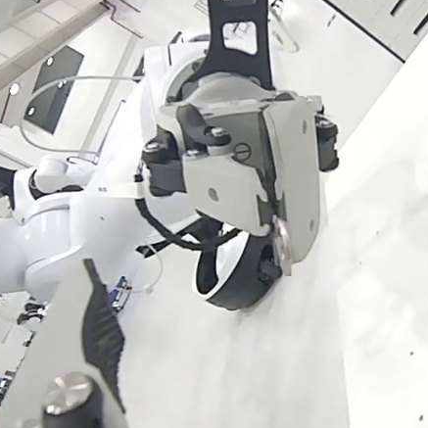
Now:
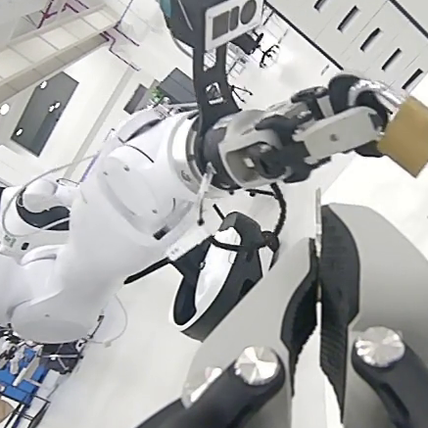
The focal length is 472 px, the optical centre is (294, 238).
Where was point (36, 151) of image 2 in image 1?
[50, 129]
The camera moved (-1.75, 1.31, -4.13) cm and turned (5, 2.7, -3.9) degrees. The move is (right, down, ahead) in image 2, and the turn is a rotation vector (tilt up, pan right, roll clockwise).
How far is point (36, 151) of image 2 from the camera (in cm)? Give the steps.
In image 1: (50, 129)
Lens distortion: too large to triangulate
Depth by eye ~ 544.3 cm
